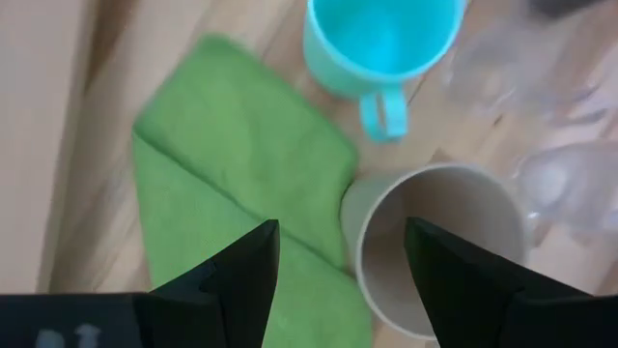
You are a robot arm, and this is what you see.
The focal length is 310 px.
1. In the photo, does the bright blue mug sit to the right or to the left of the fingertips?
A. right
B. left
A.
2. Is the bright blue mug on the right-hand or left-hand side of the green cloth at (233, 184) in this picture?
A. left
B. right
B.
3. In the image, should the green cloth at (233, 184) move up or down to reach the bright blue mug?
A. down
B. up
B.
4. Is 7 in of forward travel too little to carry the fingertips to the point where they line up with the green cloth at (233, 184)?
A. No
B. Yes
A.
